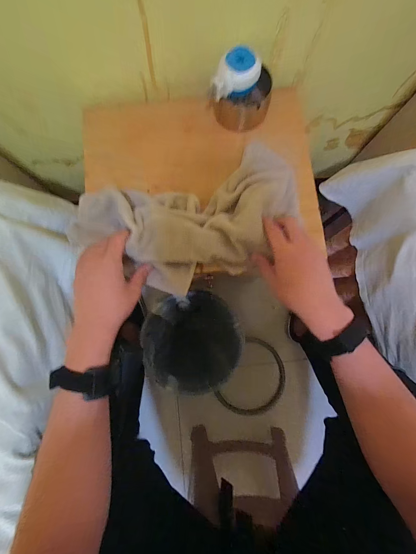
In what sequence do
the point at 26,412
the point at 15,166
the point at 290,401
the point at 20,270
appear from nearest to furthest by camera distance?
the point at 26,412 → the point at 20,270 → the point at 15,166 → the point at 290,401

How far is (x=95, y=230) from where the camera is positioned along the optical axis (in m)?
0.369

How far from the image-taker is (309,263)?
0.286 meters

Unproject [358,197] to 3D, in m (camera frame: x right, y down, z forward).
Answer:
(0.346, -0.182, 0.528)

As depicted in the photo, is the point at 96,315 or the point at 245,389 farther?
the point at 245,389

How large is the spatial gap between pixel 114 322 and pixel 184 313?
13.04 inches

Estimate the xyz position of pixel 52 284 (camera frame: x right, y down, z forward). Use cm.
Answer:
(-32.4, 1.6, 48.1)

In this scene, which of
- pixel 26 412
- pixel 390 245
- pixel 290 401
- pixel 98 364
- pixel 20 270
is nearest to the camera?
pixel 98 364

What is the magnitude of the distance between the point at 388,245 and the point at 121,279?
52.7 cm

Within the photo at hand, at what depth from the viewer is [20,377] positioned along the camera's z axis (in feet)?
1.300

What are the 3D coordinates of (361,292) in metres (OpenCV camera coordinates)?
(0.368, 0.037, 0.553)

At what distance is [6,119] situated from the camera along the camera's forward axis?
46.5cm

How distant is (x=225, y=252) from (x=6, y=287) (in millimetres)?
395

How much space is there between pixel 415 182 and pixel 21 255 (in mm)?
743

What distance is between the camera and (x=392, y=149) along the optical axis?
0.583 metres

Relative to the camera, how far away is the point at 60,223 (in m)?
0.518

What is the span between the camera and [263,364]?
790 mm

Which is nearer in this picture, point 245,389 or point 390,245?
point 390,245

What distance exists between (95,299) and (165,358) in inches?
13.87

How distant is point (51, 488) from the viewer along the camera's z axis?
0.242m

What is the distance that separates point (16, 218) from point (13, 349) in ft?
0.816

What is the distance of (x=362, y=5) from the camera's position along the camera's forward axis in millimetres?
435

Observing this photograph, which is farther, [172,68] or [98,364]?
[172,68]
